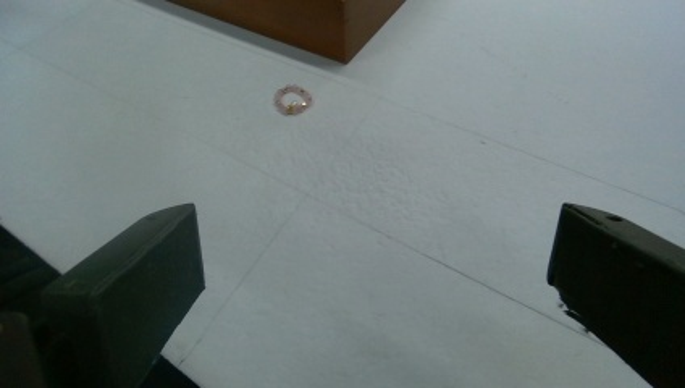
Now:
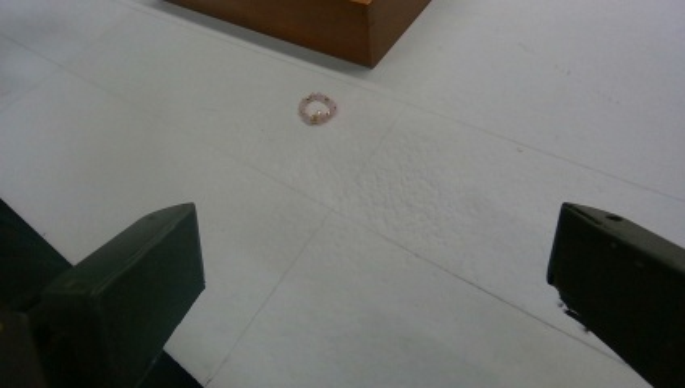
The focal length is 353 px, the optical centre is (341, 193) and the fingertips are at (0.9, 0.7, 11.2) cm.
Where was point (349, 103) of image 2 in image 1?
[324, 95]
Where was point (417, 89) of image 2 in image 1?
[389, 85]
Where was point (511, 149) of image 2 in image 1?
[475, 141]
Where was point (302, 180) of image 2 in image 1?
[278, 166]
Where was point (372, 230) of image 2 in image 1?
[346, 214]
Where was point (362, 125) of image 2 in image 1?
[336, 116]
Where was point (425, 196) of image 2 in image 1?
[396, 183]
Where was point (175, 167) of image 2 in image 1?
[148, 153]
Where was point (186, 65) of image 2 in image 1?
[158, 53]
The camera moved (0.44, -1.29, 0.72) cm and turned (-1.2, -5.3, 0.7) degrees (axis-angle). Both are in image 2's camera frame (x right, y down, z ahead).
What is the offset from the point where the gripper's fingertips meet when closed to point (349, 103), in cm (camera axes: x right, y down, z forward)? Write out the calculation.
Same point in image 1: (324, 95)
Lens distortion: small
Without the rotation = (324, 95) rotated by (1.2, 5.3, -0.7) degrees = (355, 87)
Disparity in y = 87 - 103 = -16 px
Pixels from centre = 87 - 193 = -106 px
Depth = (focal length * move down - pixels from centre * move ahead) / disparity = (353 * (-1.29) - (-106) * 0.72) / (-16) = (-455.37 - (-76.32)) / (-16) = -379.05 / (-16) = 23.7 cm
Right of the camera = (x - centre x) * depth / focal length = (349 - 341) * 23.7 / 353 = 0.5 cm
Down from the camera = (y - centre y) * depth / focal length = (103 - 193) * 23.7 / 353 = -6.0 cm
From the fingertips = (right, down, depth) - fingertips = (0.5, -6.0, 23.7) - (0.9, 0.7, 11.2) = (-0.4, -6.7, 12.5) cm
If I closed now, would that point be between the fingertips? no
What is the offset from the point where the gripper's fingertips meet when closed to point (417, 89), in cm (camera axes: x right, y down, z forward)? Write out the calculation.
Same point in image 1: (389, 85)
Lens distortion: small
Without the rotation = (389, 85) rotated by (1.2, 5.3, -0.7) degrees = (422, 74)
Disparity in y = 74 - 89 = -15 px
Pixels from centre = 74 - 193 = -119 px
Depth = (focal length * move down - pixels from centre * move ahead) / disparity = (353 * (-1.29) - (-119) * 0.72) / (-15) = (-455.37 - (-85.68)) / (-15) = -369.69 / (-15) = 24.6 cm
Right of the camera = (x - centre x) * depth / focal length = (417 - 341) * 24.6 / 353 = 5.3 cm
Down from the camera = (y - centre y) * depth / focal length = (89 - 193) * 24.6 / 353 = -7.2 cm
From the fingertips = (right, down, depth) - fingertips = (5.3, -7.2, 24.6) - (0.9, 0.7, 11.2) = (4.4, -7.9, 13.4) cm
If I closed now, would that point be between the fingertips? no
